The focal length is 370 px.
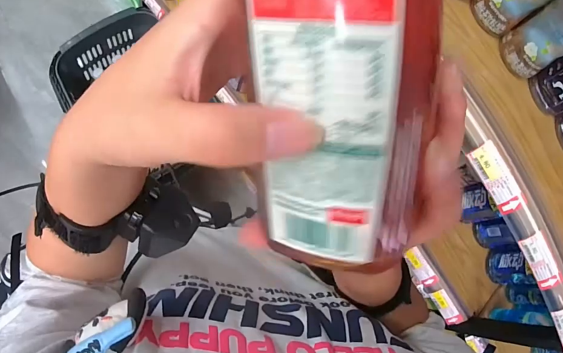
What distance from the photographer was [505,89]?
0.397 m

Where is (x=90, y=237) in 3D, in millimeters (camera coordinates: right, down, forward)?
(-114, 39, 202)

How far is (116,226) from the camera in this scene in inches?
8.46

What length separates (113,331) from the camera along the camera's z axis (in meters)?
0.150

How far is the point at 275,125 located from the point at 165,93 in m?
0.039

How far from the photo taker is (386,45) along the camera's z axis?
0.282 feet

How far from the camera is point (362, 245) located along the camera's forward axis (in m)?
0.121

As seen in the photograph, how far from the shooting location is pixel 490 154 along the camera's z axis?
38.4 cm

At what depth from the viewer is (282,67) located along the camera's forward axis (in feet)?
0.324

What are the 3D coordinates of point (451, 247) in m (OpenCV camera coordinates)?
(0.340, 0.145, 0.682)

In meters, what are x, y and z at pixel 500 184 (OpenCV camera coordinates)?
(0.261, 0.013, 0.390)

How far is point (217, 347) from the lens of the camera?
18.3cm

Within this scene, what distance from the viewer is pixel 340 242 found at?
12.3cm
